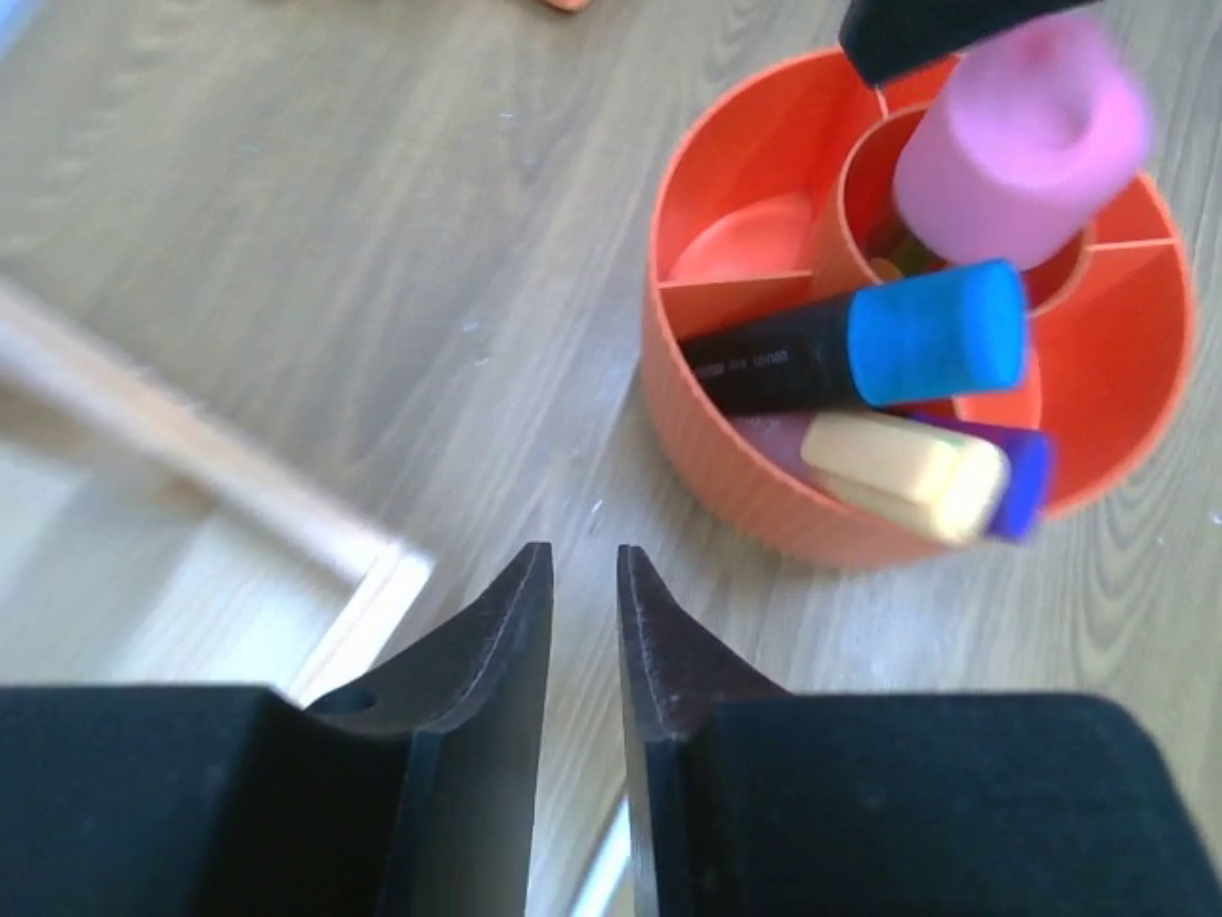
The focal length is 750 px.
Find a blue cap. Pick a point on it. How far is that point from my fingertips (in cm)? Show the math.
Where the fingertips would meet: at (584, 562), depth ≈ 14.9 cm
Blue cap: at (930, 335), depth ≈ 15.2 cm
Ahead = object depth - fingertip depth = 15.2 - 14.9 = 0.3 cm
Right of the fingertips ≈ 7.1 cm
Down from the fingertips ≈ -4.6 cm
Distance = √(ahead² + right² + down²) = √(0.3² + 7.1² + (-4.6)²) = 8.5 cm
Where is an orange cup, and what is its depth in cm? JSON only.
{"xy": [774, 195], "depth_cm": 28.0}
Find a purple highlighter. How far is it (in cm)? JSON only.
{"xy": [1028, 447], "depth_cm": 16.3}
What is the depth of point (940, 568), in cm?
27.6
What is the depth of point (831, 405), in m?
0.181
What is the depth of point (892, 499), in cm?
16.2
